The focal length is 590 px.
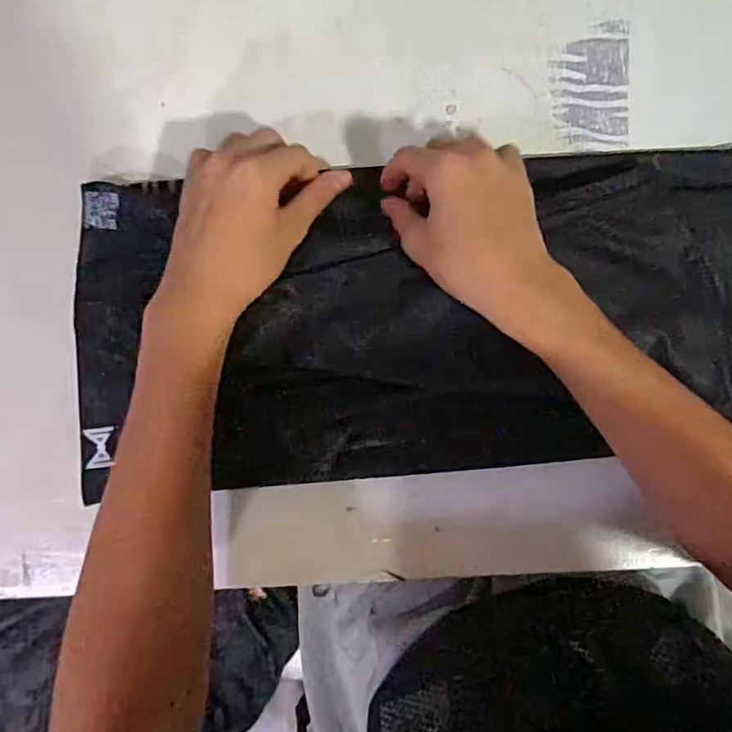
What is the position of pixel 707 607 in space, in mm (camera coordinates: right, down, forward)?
(253, 178, 429)

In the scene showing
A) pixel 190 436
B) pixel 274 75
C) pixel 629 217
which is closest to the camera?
pixel 190 436

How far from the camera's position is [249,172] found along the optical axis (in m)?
0.35

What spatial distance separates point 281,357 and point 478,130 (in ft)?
0.70

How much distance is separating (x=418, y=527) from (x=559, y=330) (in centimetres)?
17.6

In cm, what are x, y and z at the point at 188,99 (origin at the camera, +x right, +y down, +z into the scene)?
(-12.7, -19.4, 42.7)

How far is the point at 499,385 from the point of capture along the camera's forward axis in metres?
0.38

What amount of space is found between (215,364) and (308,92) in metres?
0.21

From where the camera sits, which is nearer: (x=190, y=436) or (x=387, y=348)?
(x=190, y=436)

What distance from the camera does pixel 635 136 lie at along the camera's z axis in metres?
0.40

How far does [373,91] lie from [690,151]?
0.23 m

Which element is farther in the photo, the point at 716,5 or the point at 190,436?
the point at 716,5

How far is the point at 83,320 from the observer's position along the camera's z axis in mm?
414

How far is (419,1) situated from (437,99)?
7.6 centimetres

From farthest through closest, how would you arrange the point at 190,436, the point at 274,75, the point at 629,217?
1. the point at 274,75
2. the point at 629,217
3. the point at 190,436

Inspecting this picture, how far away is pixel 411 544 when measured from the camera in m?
0.41

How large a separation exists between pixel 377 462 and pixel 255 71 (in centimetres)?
29.3

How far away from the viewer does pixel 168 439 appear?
1.089 ft

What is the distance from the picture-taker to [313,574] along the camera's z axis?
41.8cm

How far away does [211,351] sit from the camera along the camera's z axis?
0.35 metres

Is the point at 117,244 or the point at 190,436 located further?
the point at 117,244

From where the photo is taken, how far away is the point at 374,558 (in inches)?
16.36

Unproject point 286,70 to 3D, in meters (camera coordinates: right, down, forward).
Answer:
(-0.057, -0.216, 0.421)
